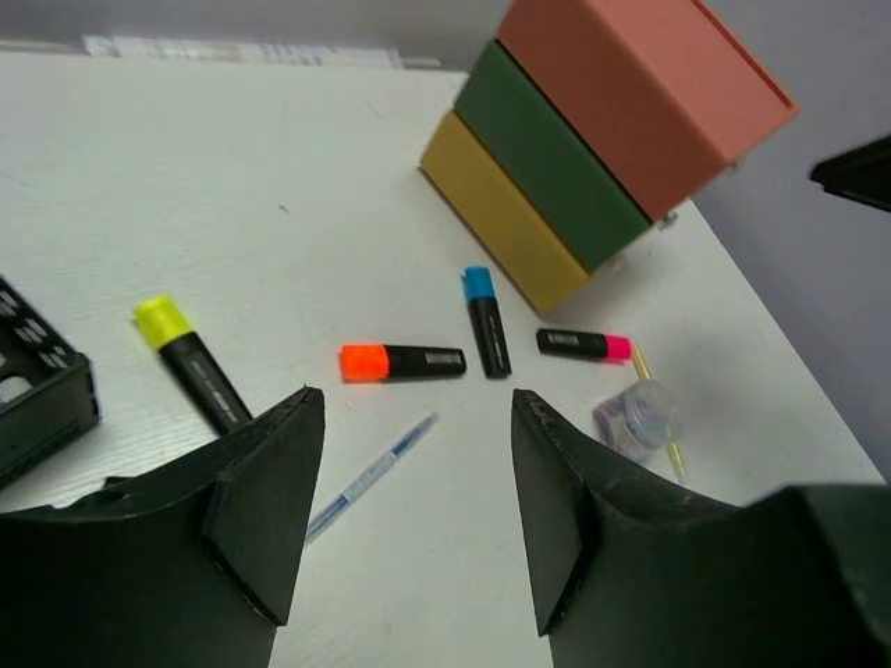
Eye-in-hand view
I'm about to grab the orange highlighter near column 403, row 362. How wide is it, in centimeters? around 2.7 centimeters
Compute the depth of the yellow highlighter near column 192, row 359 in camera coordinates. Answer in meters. around 0.354 meters
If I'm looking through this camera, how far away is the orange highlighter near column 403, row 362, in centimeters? around 42.4 centimeters
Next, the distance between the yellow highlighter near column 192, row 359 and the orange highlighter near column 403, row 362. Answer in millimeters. around 150 millimeters
